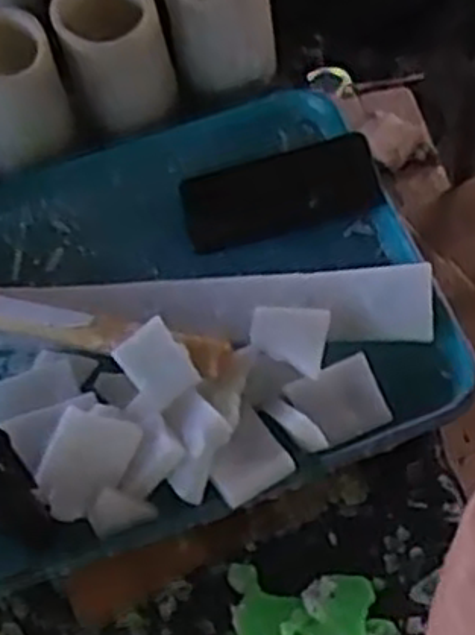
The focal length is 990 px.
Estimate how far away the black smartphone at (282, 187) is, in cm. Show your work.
Edges: (183, 221), (376, 168)
Real span across the view ≈ 16.5 cm
Span in the image = √((376 − 183)² + (221 − 168)²) = 200 px
Distance = focal length × real span / span in the image = 990 × 16.5 / 200 = 81.7 cm
